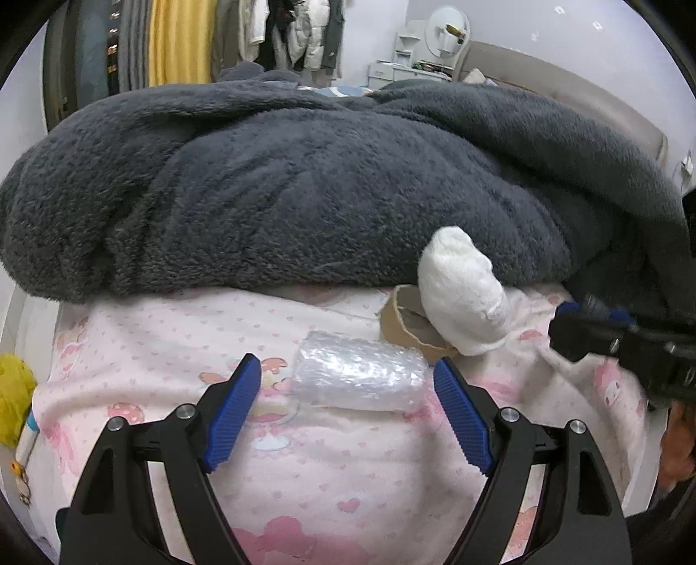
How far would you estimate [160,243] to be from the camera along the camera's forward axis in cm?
13.5

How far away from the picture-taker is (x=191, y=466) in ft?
0.162

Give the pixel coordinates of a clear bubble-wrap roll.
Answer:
(361, 374)

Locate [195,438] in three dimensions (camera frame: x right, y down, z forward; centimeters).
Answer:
(-4.6, 4.6, 6.3)

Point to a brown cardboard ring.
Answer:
(399, 326)

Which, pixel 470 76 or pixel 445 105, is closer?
pixel 445 105

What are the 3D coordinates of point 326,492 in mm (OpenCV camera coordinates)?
(-9, 88, 91)

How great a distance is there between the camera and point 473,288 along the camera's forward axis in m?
0.119

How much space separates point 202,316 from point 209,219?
0.196 feet

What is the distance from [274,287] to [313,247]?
1.64 inches

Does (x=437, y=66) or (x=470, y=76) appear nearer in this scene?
(x=470, y=76)

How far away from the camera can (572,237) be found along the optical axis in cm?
19.1

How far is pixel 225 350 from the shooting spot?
13.8 centimetres

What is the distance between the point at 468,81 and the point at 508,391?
1624 mm

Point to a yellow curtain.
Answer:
[179,44]

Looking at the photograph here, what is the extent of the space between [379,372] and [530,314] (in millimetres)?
156

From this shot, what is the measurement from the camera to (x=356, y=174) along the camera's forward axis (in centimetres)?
15.8

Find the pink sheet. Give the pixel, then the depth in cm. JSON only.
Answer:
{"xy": [331, 474], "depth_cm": 9.7}

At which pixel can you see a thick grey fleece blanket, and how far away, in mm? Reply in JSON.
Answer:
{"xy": [305, 187], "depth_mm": 154}

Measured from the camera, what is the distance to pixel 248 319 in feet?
0.502

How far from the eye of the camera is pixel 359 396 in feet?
0.368

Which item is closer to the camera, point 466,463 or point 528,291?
point 466,463
